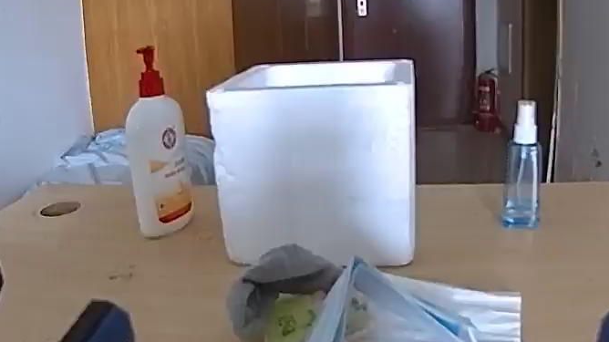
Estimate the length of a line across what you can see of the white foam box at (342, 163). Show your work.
Real size ≈ 17.0 cm
Endpoints: (213, 165), (415, 162)
Size in pixels = sqrt((415 - 213)^2 + (165 - 162)^2) = 202 px
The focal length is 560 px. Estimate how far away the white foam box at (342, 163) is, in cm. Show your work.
Distance = focal length * real size / size in pixels = 560 * 17.0 / 202 = 47.1 cm
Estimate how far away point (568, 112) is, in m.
2.258
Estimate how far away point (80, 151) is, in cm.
174.6
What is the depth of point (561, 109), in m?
2.389
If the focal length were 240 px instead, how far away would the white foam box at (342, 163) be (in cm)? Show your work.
Distance = focal length * real size / size in pixels = 240 * 17.0 / 202 = 20.2 cm
